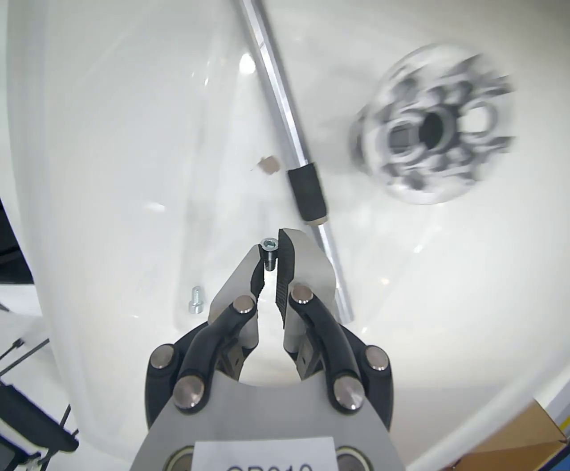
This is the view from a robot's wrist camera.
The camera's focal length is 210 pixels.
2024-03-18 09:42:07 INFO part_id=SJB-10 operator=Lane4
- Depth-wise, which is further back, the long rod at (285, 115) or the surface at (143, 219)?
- The surface at (143, 219)
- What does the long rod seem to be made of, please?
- It seems to be mostly shiny metal.
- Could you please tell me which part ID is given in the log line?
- SJB-10
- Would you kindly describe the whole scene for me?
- A gripper reaches up from the bottom of the view into what looks like a white bin, with a small screw between its fingertips. Another small screw, a long silvery rod with a black sleeve, and a blurry round part with a dark centre are also in view. Part of a cardboard box can be seen at the bottom right, and some dark items are outside the bin on the left.
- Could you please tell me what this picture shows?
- It shows a two-fingered gripper holding a small screw over a white surface, with a metal rod and a round, blurry part nearby.
